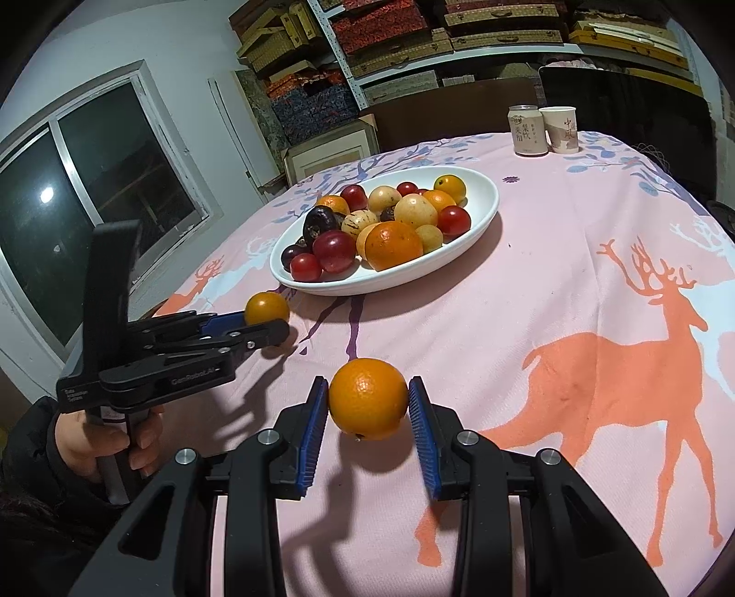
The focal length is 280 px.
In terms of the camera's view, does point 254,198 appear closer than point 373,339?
No

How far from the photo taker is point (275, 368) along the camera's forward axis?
8.56 inches

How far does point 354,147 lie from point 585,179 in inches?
51.26

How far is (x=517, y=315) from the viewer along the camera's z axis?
6.51 inches

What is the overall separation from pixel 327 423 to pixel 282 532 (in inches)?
2.89

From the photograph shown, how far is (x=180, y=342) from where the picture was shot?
0.151 meters

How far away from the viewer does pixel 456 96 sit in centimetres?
98.2

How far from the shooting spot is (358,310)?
0.233 meters

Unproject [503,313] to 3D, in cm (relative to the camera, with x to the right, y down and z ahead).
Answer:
(8.8, 0.0, 17.1)

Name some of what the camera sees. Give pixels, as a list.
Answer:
- window [92,193]

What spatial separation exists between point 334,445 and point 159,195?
160.0 cm

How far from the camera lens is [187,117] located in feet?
3.283

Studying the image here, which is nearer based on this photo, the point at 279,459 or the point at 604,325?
the point at 279,459

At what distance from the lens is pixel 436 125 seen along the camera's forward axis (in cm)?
111.6

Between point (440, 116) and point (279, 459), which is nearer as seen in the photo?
point (279, 459)

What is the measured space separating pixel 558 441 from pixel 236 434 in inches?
8.01

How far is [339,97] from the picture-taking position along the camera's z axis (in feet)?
4.093

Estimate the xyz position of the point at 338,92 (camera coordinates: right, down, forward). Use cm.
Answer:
(-17.2, -124.1, 122.5)
